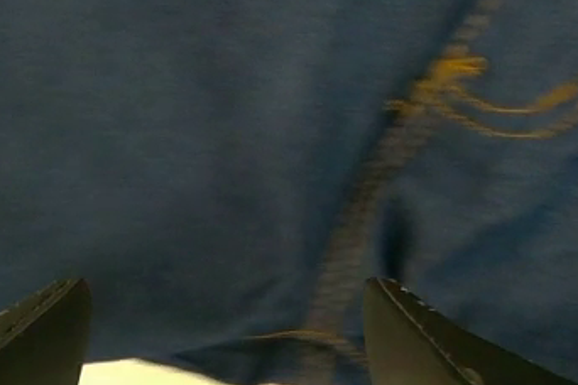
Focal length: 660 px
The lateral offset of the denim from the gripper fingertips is 0.3 centimetres left.
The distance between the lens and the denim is 20.8 centimetres.
